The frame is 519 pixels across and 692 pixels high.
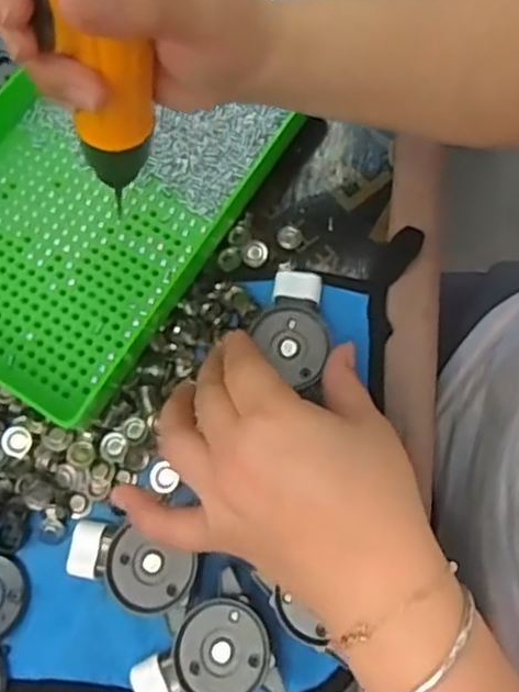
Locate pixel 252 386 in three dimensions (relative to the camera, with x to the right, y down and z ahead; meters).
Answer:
(-0.002, 0.014, 0.301)

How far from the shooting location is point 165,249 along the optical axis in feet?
1.258

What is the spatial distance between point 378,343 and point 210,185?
128 millimetres

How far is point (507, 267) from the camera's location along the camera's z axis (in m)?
0.596

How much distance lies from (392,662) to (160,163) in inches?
10.58

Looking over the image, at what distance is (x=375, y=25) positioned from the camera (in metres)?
0.278

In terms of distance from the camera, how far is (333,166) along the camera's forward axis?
0.410 metres

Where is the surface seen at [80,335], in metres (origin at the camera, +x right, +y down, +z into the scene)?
(-0.093, -0.009, 0.373)

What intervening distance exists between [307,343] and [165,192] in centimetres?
12.0

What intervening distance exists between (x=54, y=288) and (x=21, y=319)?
0.89 inches

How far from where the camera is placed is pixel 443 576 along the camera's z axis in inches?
10.87

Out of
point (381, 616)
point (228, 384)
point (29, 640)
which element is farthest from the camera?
point (29, 640)

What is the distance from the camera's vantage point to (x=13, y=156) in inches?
15.53

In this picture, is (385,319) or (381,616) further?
(385,319)

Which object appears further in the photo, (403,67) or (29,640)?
(29,640)

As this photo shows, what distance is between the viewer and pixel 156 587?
35.2cm

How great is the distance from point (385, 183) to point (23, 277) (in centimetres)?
21.2

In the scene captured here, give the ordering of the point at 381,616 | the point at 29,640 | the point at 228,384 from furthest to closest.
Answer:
the point at 29,640 → the point at 228,384 → the point at 381,616

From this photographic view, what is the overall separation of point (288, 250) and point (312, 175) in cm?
5.1

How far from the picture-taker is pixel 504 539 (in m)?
0.380

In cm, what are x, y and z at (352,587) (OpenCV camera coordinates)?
(3.6, 8.6, 27.5)

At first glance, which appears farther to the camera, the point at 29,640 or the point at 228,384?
the point at 29,640

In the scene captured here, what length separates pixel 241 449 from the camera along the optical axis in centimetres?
29.2
